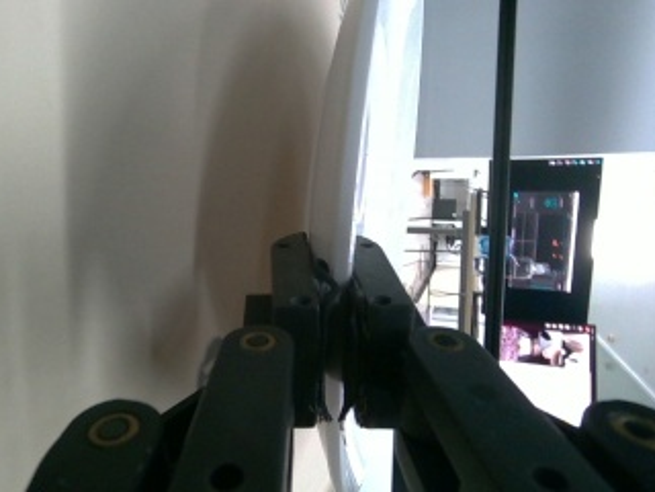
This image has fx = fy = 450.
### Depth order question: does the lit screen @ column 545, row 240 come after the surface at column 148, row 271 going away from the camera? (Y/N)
Y

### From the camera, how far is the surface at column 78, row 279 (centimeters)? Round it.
roughly 9 cm

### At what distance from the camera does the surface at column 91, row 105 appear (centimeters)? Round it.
roughly 9 cm

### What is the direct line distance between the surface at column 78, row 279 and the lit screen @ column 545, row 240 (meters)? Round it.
roughly 1.92 m

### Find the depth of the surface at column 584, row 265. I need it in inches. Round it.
roughly 69 in

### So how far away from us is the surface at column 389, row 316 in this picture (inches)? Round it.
roughly 3 in

